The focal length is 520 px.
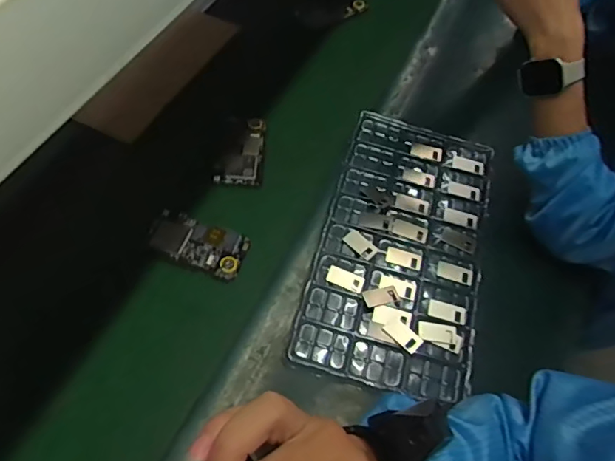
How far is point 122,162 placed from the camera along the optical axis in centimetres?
65.4

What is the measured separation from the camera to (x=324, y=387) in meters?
0.561

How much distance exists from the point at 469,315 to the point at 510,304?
0.245m

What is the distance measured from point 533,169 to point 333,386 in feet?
1.097

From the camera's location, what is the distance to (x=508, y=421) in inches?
17.02

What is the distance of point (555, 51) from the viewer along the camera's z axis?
21.03 inches

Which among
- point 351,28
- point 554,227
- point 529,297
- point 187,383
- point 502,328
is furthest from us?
point 351,28

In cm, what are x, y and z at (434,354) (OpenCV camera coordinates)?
(14.3, 14.0, 58.5)

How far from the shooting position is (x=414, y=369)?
57.5 cm

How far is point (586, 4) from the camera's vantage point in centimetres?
83.6

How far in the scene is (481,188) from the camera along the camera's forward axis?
699 mm

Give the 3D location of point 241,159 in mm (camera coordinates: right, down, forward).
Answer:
(-90, -96, 708)

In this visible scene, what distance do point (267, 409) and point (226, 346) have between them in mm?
321

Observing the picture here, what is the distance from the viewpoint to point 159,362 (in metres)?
0.575

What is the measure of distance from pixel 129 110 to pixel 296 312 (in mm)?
405

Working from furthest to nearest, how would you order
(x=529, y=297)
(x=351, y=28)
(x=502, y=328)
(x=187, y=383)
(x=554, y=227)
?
(x=351, y=28) > (x=502, y=328) > (x=529, y=297) > (x=554, y=227) > (x=187, y=383)

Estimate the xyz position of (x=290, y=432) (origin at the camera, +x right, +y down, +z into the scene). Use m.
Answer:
(-0.009, 0.106, 0.273)

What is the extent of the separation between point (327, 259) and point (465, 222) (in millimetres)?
193

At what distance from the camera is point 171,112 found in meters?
0.698

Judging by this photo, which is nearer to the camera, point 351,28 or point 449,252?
point 449,252

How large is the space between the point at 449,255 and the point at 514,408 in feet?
0.783

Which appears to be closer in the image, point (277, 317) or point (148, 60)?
point (277, 317)

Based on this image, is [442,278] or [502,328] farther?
[502,328]
